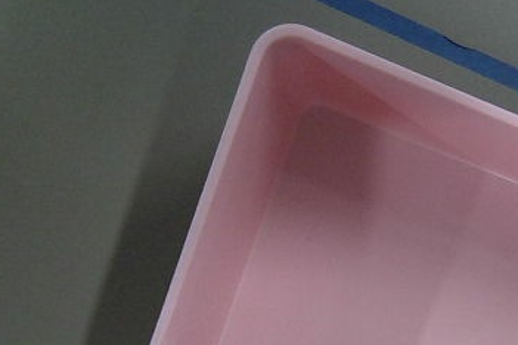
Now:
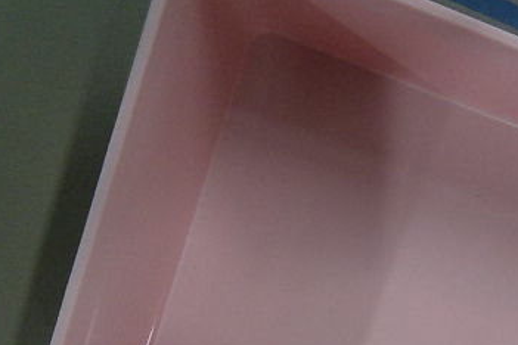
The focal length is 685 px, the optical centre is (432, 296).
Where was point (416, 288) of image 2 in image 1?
[449, 340]
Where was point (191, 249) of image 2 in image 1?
[240, 302]
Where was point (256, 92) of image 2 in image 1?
[305, 158]
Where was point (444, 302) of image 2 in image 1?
out of view
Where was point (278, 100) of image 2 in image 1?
[325, 166]
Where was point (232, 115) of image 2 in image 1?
[283, 179]
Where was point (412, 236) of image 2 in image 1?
[446, 292]
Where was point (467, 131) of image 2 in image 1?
[499, 197]
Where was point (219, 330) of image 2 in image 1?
out of view
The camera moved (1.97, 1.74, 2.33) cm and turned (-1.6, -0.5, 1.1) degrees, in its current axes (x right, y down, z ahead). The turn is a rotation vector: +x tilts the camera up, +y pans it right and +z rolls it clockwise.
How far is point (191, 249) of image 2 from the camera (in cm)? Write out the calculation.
In image 1: (240, 302)
Lens distortion: small
Corrected for the turn = (240, 302) rotated by (1.6, 0.5, -1.1) degrees = (246, 286)
Parallax in x = 246 - 191 = 55 px
Pixels from centre = 246 - 432 = -186 px
Depth = (focal length * move right - pixels from centre * move ahead) / parallax = (685 * 1.97 - (-186) * 2.33) / 55 = (1349.45 - (-433.38)) / 55 = 1782.83 / 55 = 32.4 cm
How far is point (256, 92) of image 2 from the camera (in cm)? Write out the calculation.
In image 1: (305, 158)
Lens distortion: small
Corrected for the turn = (305, 158) rotated by (1.6, 0.5, -1.1) degrees = (308, 141)
Parallax in x = 308 - 256 = 52 px
Pixels from centre = 308 - 432 = -124 px
Depth = (focal length * move right - pixels from centre * move ahead) / parallax = (685 * 1.97 - (-124) * 2.33) / 52 = (1349.45 - (-288.92)) / 52 = 1638.37 / 52 = 31.5 cm
